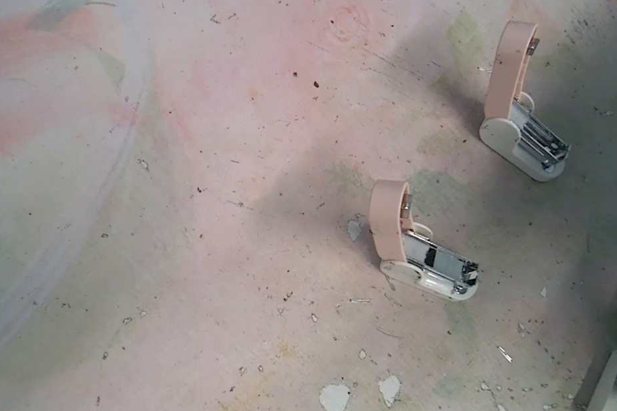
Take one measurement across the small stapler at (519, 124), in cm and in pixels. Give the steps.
True span ≈ 9.5 cm
Endpoints: (498, 44), (534, 179)
Span in the image = √((534 − 498)² + (179 − 44)²) = 140 px
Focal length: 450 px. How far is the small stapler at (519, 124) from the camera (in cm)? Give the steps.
Distance = focal length × true span ÷ span in the image = 450 × 9.5 ÷ 140 = 30.5 cm
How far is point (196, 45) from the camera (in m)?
0.29
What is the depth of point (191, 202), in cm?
27.1
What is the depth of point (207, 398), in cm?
25.1
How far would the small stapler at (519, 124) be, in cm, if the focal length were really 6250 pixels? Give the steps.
Distance = focal length × true span ÷ span in the image = 6250 × 9.5 ÷ 140 = 424.1 cm
